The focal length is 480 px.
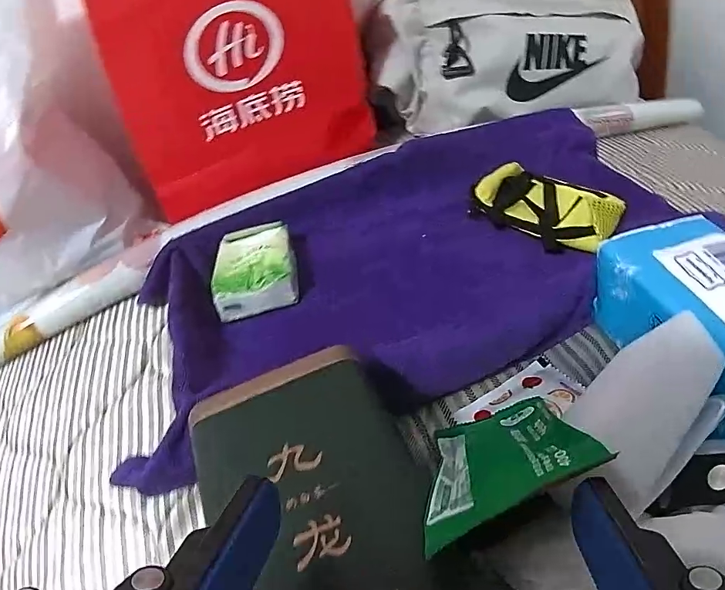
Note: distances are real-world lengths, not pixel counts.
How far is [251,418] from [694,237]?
0.24m

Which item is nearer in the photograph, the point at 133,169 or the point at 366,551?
the point at 366,551

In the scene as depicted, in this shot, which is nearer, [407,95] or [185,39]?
[185,39]

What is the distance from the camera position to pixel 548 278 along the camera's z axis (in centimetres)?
28.3

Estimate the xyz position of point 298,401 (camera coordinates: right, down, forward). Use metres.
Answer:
(-0.025, 0.040, 0.175)

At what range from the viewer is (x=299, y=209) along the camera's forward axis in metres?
0.37

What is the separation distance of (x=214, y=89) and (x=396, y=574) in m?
0.40

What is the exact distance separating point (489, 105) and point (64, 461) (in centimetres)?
47.3

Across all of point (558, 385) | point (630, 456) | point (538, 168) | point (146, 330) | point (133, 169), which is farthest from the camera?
point (133, 169)

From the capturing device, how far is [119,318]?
360 millimetres

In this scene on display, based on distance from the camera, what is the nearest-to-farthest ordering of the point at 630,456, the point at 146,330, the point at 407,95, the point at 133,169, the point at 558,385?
the point at 630,456 → the point at 558,385 → the point at 146,330 → the point at 133,169 → the point at 407,95

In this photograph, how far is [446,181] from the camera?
15.15 inches

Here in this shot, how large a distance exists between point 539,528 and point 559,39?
1.580ft

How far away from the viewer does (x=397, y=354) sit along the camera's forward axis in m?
0.22

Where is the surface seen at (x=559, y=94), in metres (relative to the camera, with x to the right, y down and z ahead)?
(0.198, -0.219, 0.440)

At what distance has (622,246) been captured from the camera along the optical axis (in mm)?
215

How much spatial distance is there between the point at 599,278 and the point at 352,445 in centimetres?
16.2

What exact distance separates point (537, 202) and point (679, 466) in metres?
0.24

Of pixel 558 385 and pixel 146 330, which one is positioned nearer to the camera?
pixel 558 385

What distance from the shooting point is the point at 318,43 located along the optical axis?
1.287 feet

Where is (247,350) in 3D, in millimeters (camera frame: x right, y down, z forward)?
(-71, 33, 286)

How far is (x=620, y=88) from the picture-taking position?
1.490 ft

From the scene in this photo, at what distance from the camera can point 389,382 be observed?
0.709ft
